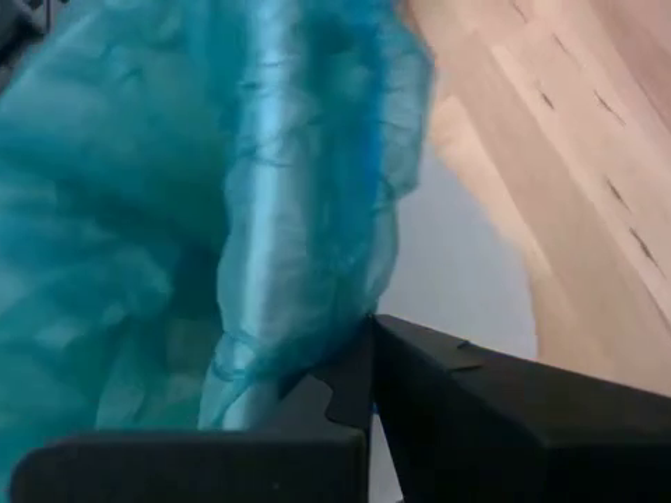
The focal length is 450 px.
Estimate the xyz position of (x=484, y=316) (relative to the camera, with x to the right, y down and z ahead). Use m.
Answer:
(0.112, 0.049, 0.343)

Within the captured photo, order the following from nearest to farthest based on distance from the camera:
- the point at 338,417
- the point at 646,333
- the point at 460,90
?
the point at 338,417 < the point at 646,333 < the point at 460,90

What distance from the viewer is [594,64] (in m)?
0.341

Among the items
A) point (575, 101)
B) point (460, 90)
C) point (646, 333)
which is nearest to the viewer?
point (646, 333)

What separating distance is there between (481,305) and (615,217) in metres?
0.108

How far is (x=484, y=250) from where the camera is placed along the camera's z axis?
35.5 centimetres

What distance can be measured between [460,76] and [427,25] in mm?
75

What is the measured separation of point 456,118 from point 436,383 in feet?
1.203

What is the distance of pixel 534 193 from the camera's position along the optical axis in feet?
1.128

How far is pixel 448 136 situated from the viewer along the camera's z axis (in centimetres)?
39.8

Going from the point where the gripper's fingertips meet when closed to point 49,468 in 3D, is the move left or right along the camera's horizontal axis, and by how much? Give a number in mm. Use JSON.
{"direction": "left", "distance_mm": 31}

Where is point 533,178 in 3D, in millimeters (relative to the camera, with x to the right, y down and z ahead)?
(150, -56, 347)

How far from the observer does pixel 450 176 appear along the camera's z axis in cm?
38.7

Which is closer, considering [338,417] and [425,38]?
[338,417]

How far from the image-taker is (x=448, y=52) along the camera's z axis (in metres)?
0.418

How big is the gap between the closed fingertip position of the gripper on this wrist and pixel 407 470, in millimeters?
38

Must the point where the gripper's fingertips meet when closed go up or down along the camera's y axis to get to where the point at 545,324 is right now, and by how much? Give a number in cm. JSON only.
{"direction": "down", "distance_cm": 3.2}

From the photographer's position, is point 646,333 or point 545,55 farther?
point 545,55

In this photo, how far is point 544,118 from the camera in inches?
13.90

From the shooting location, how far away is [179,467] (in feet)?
0.116

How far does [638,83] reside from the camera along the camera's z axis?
0.321 m

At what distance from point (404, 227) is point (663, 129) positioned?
194mm

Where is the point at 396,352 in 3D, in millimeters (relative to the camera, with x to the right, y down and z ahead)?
(11, 19, 85)

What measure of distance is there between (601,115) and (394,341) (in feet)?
1.060

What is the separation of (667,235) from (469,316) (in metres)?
0.138

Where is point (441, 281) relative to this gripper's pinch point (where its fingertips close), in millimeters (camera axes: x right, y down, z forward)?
(77, 5, 260)

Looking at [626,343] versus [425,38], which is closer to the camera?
[626,343]
